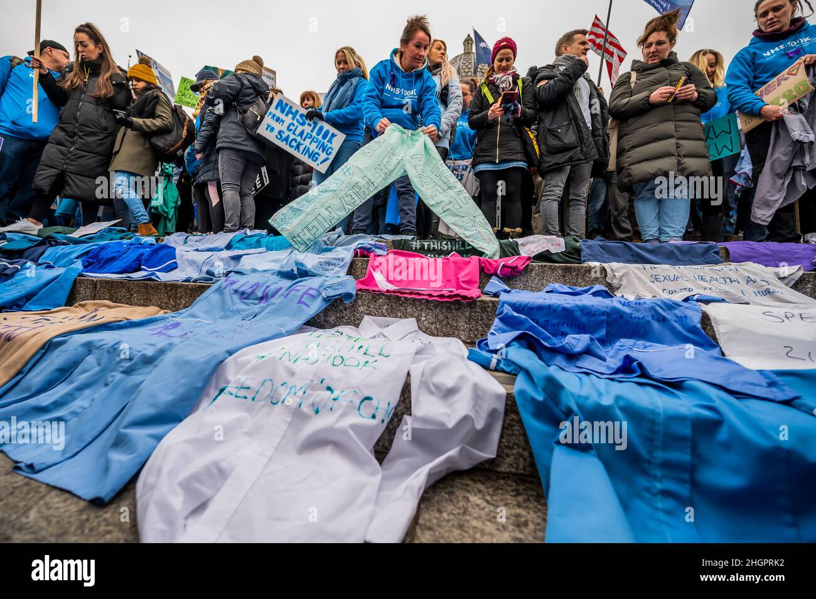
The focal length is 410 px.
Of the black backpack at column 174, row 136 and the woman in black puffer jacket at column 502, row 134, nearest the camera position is the woman in black puffer jacket.
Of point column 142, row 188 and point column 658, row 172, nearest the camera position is point column 658, row 172.
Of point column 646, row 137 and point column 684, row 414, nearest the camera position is point column 684, row 414.
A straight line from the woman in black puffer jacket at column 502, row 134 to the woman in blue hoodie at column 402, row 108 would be 0.8 m long.
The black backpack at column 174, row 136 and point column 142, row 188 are 0.5 m apart.
